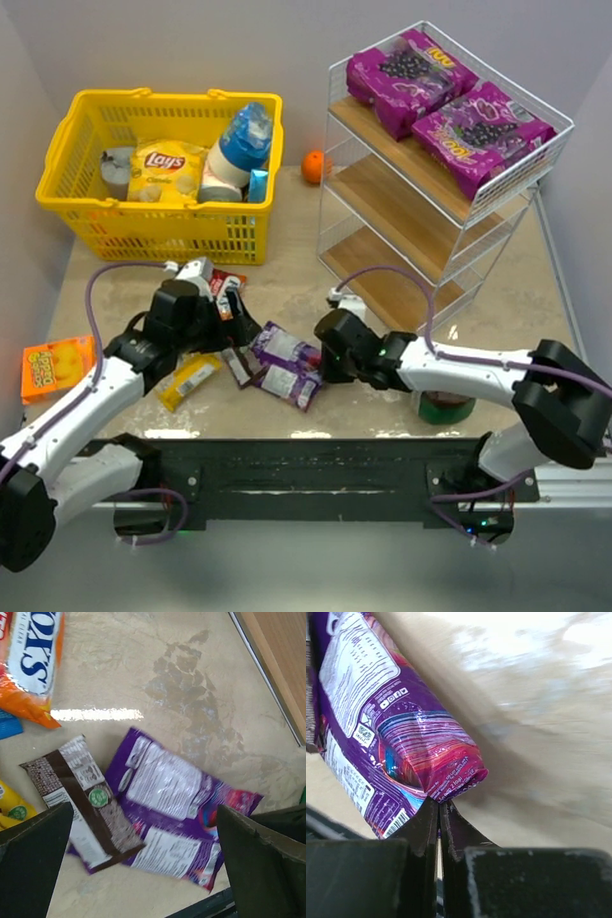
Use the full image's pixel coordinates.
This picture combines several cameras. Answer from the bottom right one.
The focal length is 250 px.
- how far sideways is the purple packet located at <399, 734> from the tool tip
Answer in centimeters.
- 2.0 cm left.
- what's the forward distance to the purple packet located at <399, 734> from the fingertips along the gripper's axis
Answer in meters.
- About 0.015 m.
